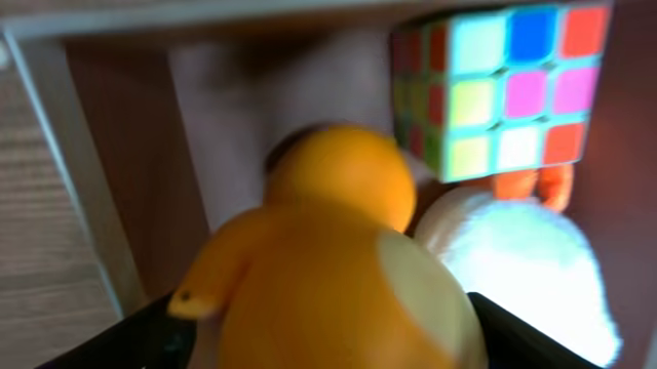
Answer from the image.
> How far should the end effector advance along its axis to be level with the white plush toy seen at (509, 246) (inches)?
1.5 inches.
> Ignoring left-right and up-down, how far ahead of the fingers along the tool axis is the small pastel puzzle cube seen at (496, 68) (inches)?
1.9 inches.
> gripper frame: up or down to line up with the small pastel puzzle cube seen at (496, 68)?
Up.
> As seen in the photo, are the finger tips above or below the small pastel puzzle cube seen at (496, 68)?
Below.
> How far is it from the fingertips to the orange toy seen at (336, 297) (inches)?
1.3 inches.
